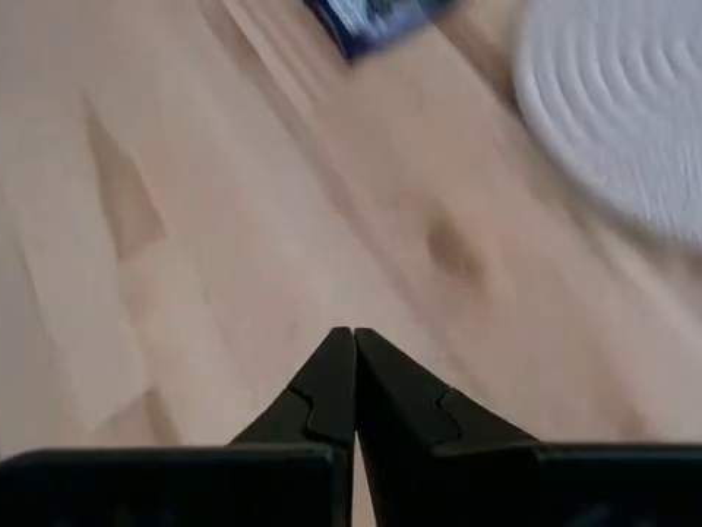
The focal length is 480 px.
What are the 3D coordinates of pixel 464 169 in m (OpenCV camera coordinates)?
(0.055, -0.046, 0.237)

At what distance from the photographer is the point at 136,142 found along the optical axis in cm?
27.1

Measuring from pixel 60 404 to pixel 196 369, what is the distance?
0.074m

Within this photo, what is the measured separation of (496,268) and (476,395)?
0.187ft

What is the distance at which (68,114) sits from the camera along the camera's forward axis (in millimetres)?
284

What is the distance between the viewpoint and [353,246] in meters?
0.233

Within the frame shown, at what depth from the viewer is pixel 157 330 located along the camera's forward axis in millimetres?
233

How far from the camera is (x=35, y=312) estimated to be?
24.5 centimetres

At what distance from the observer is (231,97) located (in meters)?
0.271

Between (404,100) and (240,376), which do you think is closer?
(240,376)

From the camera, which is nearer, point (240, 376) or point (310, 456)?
point (310, 456)

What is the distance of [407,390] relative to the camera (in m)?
0.075

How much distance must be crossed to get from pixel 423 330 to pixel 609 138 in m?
0.123

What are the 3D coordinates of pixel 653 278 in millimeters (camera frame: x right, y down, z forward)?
(127, 7, 209)

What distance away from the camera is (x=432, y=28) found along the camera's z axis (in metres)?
0.265

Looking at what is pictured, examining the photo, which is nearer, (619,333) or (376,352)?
(376,352)

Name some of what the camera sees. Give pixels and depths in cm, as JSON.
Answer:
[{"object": "mat", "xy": [672, 119], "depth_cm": 22.5}]

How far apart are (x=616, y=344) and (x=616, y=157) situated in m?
0.084
